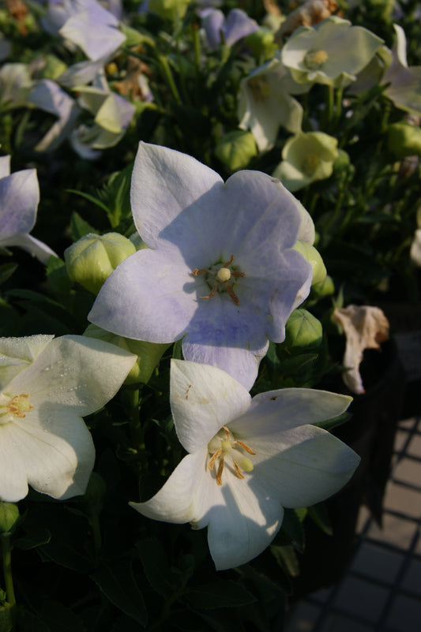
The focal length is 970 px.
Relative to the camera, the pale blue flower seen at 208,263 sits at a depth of 25.7 centimeters.
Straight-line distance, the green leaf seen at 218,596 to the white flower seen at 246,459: 4.5 centimeters.
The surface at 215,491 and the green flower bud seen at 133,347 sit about 4.3 centimeters from each other.
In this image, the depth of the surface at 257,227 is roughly 24.3 centimeters.
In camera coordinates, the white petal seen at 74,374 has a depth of 23.1 centimeters.
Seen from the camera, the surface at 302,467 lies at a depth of 24.3 centimeters.
